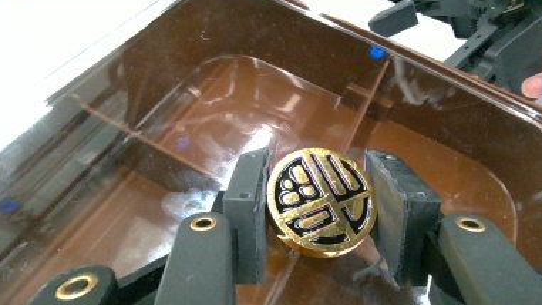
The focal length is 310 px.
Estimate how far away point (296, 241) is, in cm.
8.6
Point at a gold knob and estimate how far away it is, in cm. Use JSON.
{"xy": [322, 211], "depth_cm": 9.1}
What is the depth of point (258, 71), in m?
0.236
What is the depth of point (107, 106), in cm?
16.6
